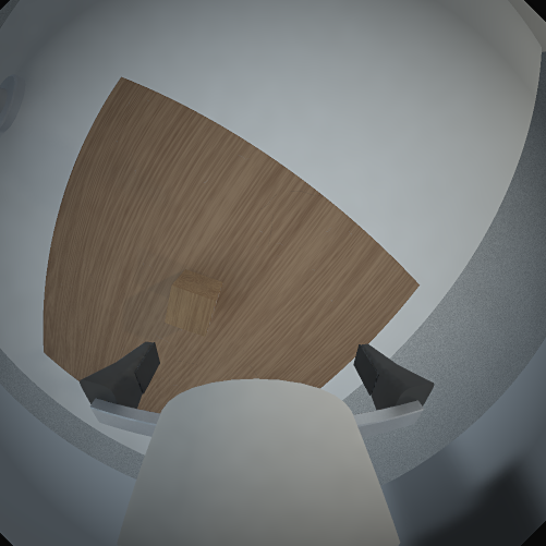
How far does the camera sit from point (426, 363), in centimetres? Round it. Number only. 143
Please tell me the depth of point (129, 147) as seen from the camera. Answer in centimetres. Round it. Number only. 17
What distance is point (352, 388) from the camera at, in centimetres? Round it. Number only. 29
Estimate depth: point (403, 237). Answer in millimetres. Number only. 213
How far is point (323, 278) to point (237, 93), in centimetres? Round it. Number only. 19
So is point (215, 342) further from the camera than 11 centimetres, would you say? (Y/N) Y
